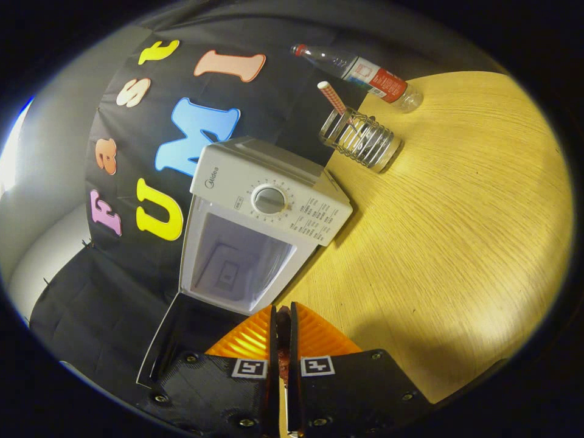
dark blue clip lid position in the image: Not in this picture
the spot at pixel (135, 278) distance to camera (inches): 37.3
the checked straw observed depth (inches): 6.6
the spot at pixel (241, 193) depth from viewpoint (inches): 10.0
